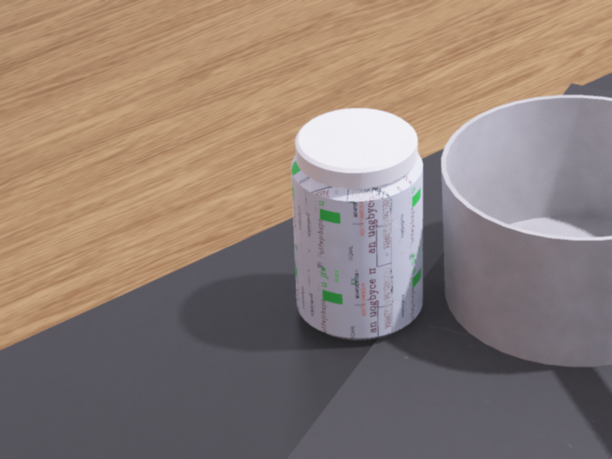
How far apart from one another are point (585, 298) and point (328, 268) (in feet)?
0.514

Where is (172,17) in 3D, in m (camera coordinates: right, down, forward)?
(-0.216, -0.342, 3.354)

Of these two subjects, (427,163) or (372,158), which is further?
(427,163)

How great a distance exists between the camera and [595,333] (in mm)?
1255

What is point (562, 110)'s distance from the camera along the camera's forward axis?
1359 mm

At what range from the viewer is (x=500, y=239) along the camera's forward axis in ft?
4.060

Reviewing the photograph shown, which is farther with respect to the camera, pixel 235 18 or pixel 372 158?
pixel 235 18

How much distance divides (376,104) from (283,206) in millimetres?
305

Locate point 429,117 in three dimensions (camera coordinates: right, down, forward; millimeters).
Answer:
(182, -165, 3066)

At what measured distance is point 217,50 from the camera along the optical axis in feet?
10.686

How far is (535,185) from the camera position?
4.551 feet

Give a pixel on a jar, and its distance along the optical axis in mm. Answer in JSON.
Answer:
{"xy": [358, 223], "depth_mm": 1244}

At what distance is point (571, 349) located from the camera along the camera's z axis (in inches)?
49.70

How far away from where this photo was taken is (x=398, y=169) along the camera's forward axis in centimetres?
123.8

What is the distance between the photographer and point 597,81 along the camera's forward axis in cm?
156.3

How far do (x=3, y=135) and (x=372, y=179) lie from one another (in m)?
1.896

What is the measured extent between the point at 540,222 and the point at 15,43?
2021 mm

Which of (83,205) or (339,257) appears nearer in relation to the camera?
(339,257)
